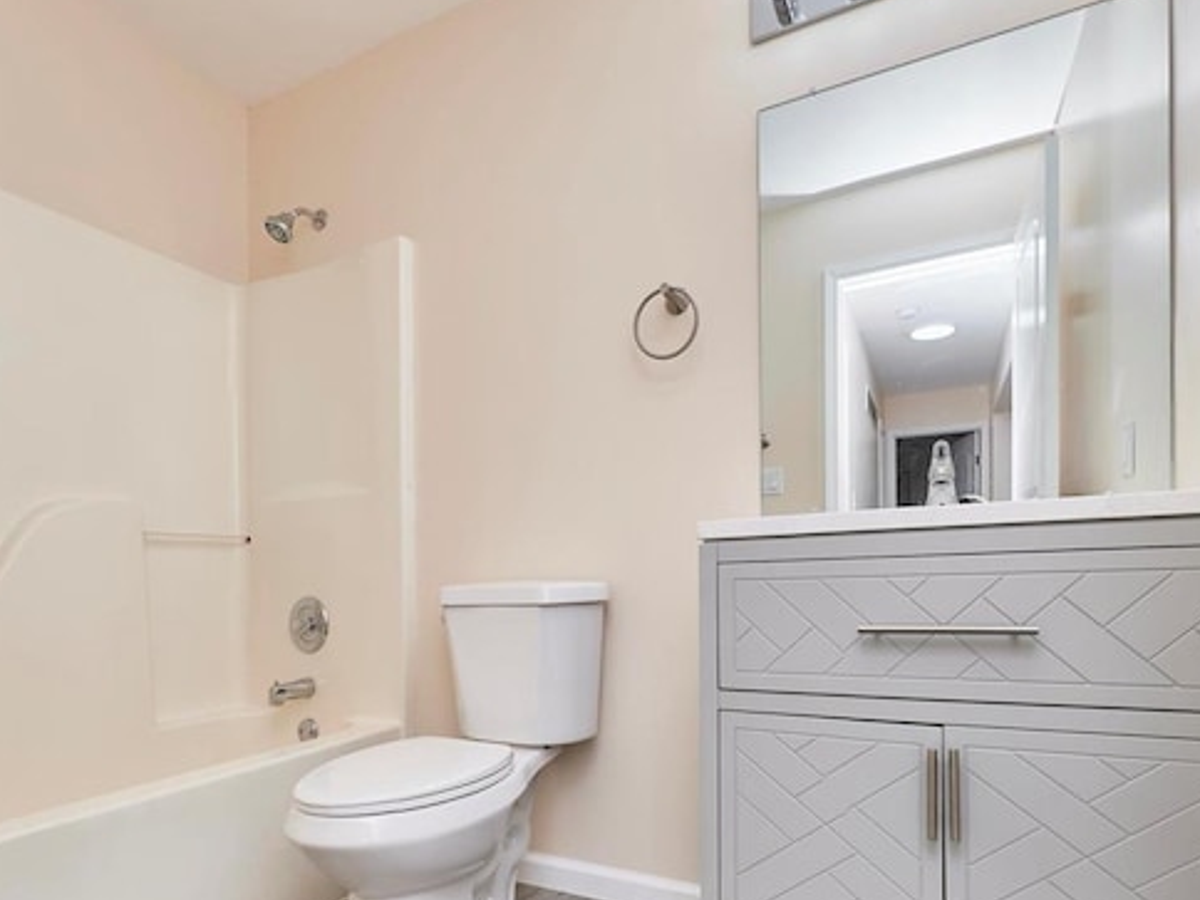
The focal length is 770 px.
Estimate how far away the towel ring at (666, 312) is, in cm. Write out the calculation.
Edges: (665, 282), (665, 362)
True size ≈ 19.0 cm
Size in the image = 362 - 282 = 80 px
Distance = focal length × true size / size in the image = 770 × 19.0 / 80 = 182.9 cm
